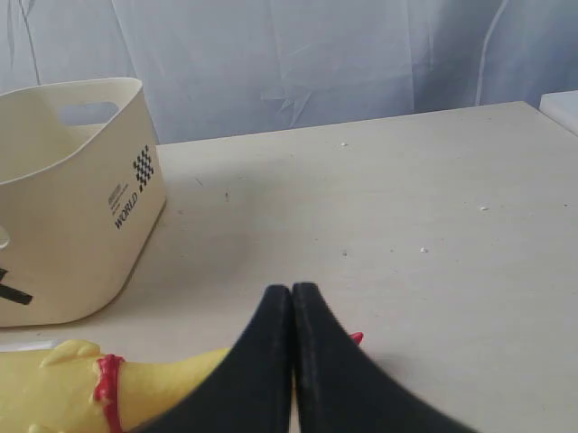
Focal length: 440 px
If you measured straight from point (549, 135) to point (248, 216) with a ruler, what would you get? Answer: The real-world distance between point (549, 135) and point (248, 216) is approximately 41.3 cm.
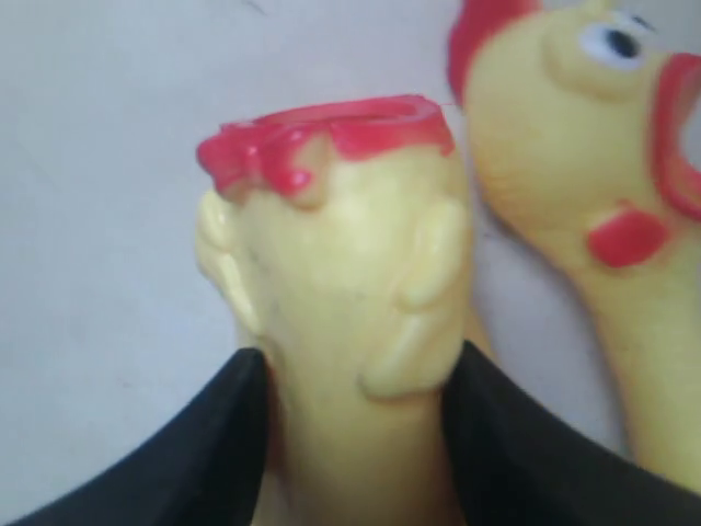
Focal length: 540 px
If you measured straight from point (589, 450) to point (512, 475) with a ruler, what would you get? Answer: The real-world distance between point (589, 450) and point (512, 475) is approximately 1.3 cm.
